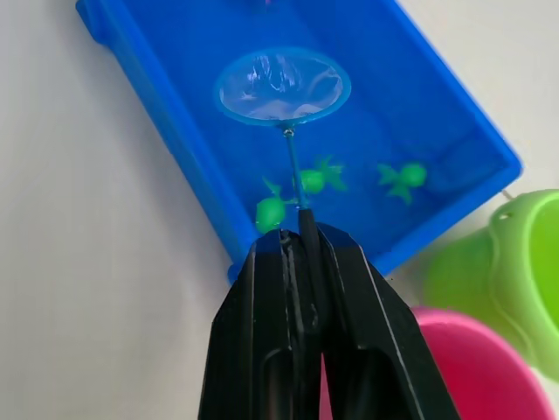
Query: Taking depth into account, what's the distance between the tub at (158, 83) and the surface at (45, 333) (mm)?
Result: The distance is about 145 mm.
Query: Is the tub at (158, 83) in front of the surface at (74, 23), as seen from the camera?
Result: yes
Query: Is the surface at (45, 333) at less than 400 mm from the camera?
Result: yes
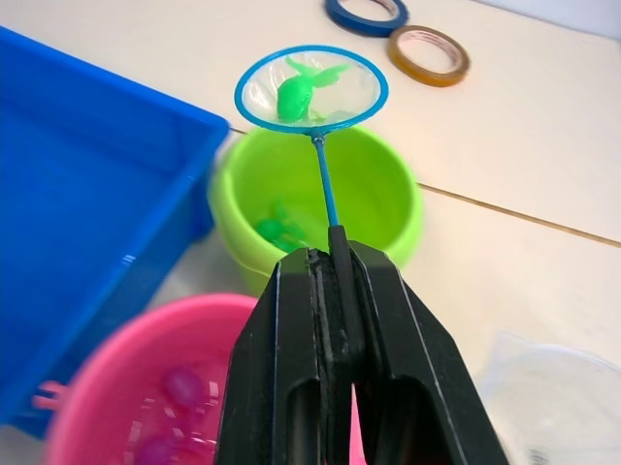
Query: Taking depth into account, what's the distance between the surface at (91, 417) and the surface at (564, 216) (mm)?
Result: The distance is about 375 mm.
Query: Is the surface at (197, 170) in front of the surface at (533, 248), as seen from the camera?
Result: yes
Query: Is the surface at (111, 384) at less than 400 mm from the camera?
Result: yes
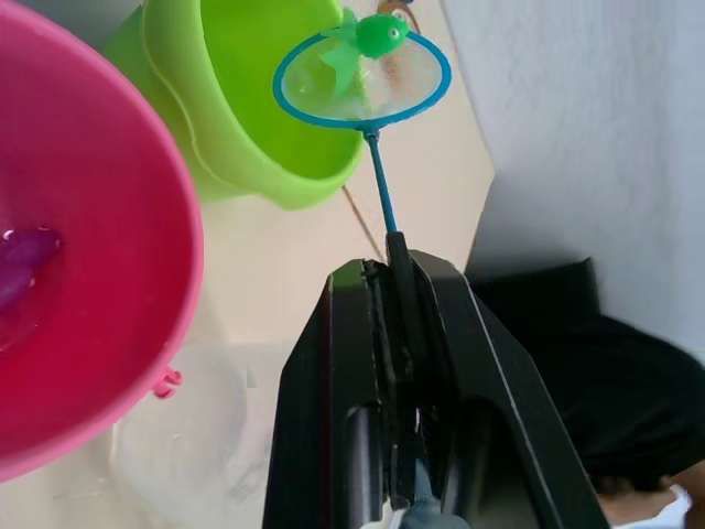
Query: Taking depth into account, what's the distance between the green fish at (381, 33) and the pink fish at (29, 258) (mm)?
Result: The distance is about 165 mm.
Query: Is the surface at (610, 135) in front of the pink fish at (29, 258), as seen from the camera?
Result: no
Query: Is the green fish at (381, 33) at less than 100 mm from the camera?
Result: no
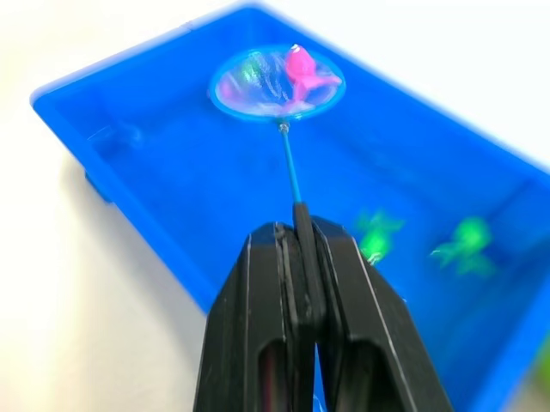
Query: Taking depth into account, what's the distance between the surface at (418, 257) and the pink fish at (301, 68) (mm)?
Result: The distance is about 133 mm.
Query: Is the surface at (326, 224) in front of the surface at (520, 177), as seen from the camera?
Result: yes
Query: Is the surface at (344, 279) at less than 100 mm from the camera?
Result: yes
